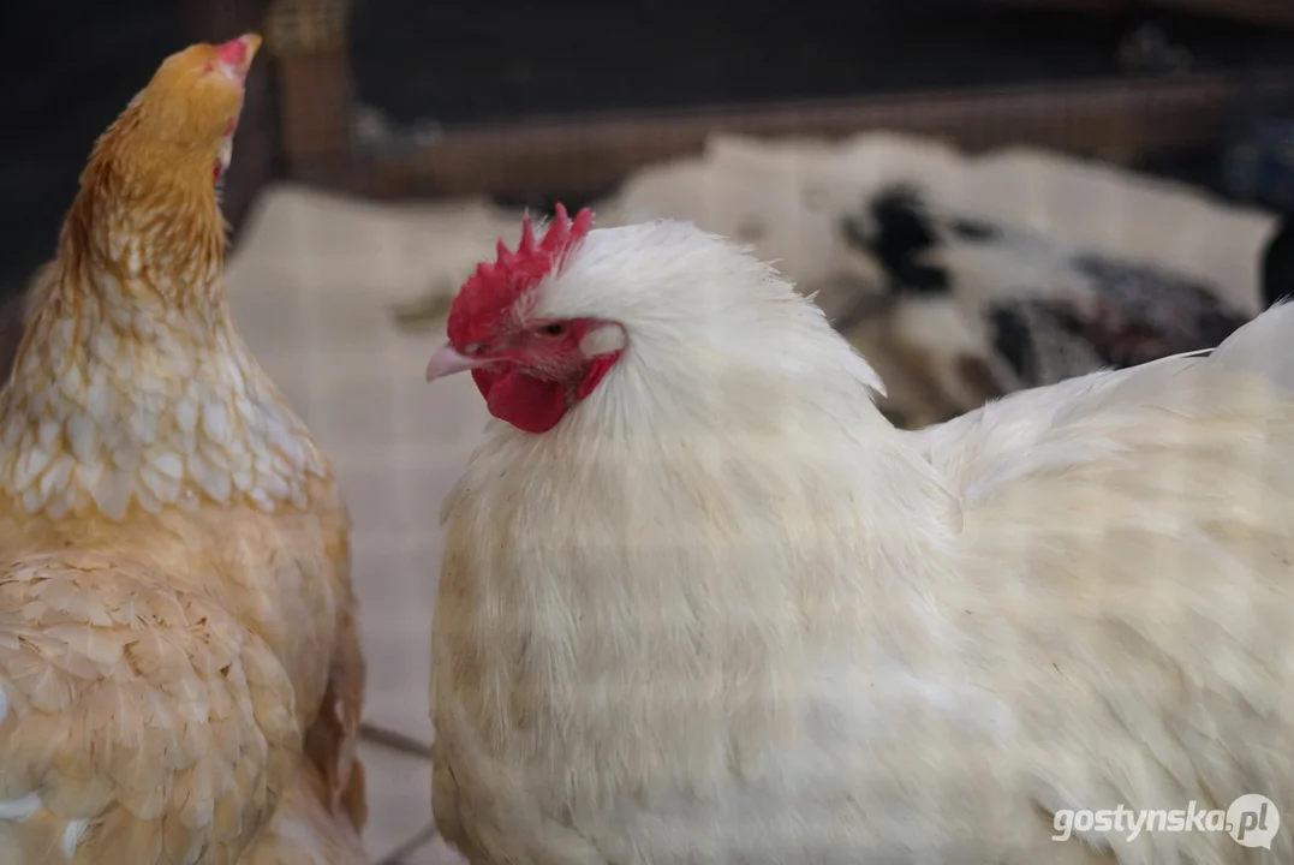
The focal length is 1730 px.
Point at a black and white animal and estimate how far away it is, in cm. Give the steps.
Pixel: (1021, 302)
Opposite edges: (851, 258), (1220, 340)
Apparent size = sqrt((1220 - 851)^2 + (340 - 258)^2) = 378 px
True size: about 24.0 cm
Depth = focal length * true size / apparent size = 1730 * 24.0 / 378 = 109.8 cm
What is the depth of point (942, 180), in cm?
123.4
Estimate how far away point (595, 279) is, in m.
0.636
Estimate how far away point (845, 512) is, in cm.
65.0
